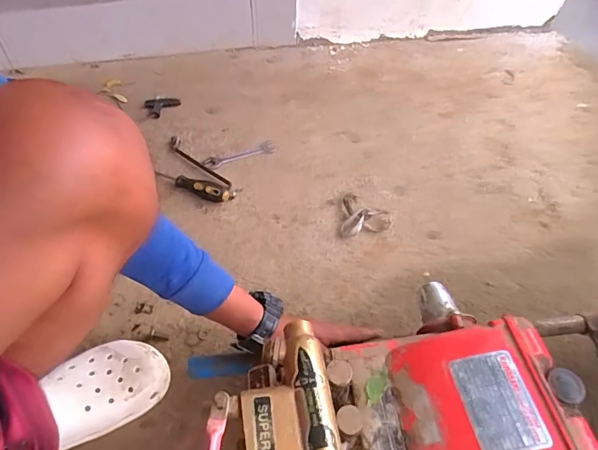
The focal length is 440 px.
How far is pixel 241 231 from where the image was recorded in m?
0.790

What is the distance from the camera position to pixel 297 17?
115.7 centimetres

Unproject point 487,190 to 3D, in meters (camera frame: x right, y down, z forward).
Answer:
(0.382, -0.070, 0.900)

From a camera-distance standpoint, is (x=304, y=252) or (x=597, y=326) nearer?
(x=597, y=326)

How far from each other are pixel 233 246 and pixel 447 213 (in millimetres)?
408

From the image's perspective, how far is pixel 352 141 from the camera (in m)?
0.974

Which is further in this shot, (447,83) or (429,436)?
(447,83)

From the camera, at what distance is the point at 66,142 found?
0.236m

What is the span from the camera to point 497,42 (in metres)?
1.328

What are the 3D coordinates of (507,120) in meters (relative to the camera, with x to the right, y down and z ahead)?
(0.502, -0.250, 1.072)

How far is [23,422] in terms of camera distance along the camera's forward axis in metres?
0.337

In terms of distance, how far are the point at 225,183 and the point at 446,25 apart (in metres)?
0.961

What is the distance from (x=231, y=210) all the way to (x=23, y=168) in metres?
0.590

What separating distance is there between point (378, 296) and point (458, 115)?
563 millimetres

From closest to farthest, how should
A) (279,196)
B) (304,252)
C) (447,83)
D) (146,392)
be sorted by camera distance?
(146,392) < (304,252) < (279,196) < (447,83)

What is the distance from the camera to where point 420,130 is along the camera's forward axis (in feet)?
3.316

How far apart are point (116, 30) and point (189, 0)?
25.2 cm

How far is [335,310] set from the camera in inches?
27.64

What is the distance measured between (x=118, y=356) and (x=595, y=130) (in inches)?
44.89

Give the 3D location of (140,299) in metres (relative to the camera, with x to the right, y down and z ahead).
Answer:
(-0.251, 0.118, 0.700)

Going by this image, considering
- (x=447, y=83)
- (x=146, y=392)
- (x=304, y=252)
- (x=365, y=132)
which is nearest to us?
(x=146, y=392)

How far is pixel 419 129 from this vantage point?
1.013 m

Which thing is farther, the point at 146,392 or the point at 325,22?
the point at 325,22
